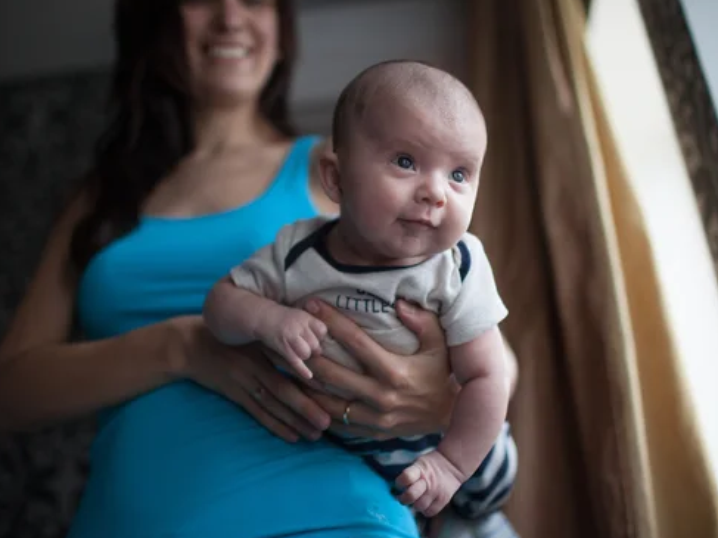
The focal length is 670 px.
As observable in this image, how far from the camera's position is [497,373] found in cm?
64

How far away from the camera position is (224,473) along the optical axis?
0.73 meters

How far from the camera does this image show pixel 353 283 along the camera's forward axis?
65 cm

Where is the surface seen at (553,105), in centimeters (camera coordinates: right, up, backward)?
(32, 27, -110)

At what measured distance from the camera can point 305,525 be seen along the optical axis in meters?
0.68

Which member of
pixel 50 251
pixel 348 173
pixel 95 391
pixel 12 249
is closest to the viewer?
pixel 348 173

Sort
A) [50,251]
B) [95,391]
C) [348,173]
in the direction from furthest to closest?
[50,251], [95,391], [348,173]

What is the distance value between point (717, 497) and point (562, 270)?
0.36m

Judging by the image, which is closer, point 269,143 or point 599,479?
point 599,479

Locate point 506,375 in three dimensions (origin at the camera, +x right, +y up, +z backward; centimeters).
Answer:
(14, -10, -65)

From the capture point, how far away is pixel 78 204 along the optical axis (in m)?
1.11

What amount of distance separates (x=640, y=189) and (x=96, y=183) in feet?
2.98

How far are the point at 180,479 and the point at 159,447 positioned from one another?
0.06 metres

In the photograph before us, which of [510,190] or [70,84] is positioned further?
[70,84]

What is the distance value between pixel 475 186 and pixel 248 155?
56cm

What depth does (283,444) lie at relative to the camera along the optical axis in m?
0.74

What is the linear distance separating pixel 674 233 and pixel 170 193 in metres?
0.79

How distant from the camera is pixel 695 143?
0.84m

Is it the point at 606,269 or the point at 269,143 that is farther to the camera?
the point at 269,143

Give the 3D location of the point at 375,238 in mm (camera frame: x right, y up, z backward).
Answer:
(15, 28, -602)

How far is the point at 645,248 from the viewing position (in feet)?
3.22

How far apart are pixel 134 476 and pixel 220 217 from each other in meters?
0.36

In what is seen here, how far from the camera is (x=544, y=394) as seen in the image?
1.04 m
